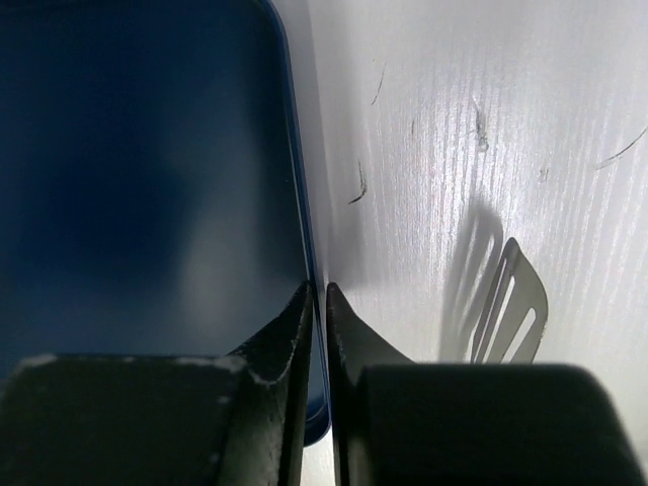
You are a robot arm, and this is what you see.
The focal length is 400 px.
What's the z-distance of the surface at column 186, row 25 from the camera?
~11.8 cm.
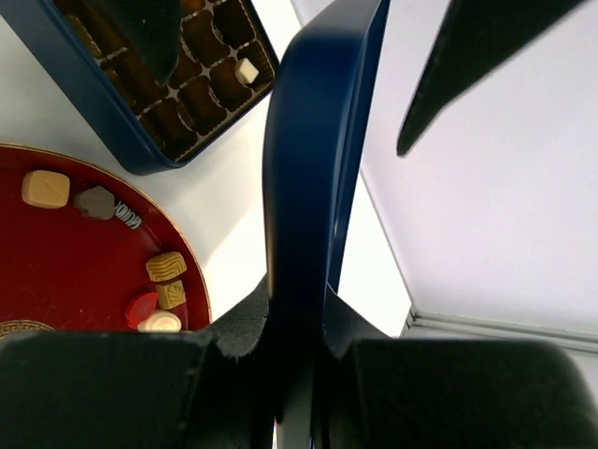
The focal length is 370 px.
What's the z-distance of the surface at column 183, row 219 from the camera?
~35.6 cm.
